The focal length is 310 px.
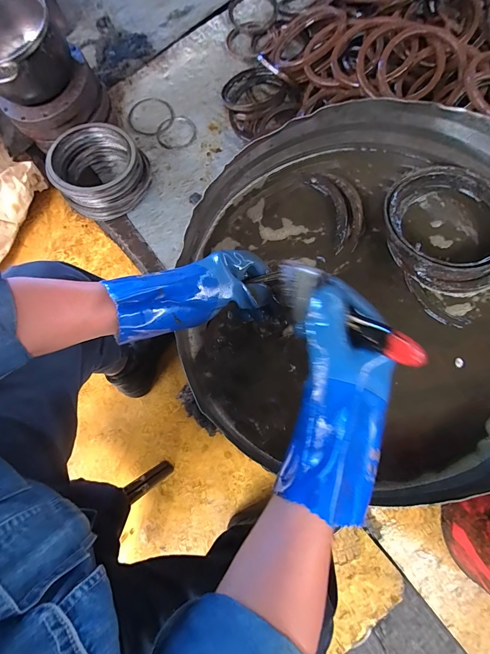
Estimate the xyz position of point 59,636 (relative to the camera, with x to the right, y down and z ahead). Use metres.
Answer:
(-0.110, 0.183, 0.175)

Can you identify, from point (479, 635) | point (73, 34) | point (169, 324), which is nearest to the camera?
point (169, 324)

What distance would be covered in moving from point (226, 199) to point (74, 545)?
0.494 metres

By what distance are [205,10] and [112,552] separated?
5.056 feet

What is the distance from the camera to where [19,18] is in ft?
2.556

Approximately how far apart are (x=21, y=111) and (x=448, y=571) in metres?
1.416

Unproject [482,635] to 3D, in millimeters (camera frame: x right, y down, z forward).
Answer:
(473, 617, 609)

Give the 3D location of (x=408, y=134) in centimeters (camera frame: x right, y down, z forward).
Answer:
(27.0, -31.5, 54.4)

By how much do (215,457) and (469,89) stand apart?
1.036 m

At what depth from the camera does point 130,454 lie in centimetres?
74.2

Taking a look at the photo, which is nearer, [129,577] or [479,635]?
[129,577]

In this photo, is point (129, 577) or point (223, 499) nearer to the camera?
point (129, 577)

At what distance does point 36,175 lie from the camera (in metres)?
0.855

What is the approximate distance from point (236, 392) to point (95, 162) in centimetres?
80.3

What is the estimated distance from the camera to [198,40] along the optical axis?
1.011 meters

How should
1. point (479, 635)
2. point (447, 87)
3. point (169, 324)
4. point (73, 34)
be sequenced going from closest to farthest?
point (169, 324), point (479, 635), point (447, 87), point (73, 34)

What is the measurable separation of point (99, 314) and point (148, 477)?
0.450 meters

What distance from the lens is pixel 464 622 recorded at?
2.019 feet

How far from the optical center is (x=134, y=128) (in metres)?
0.949

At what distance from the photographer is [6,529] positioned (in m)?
0.210

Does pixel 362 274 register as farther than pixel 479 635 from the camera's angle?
No

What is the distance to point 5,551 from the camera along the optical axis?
200mm

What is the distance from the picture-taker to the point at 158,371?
30.97 inches
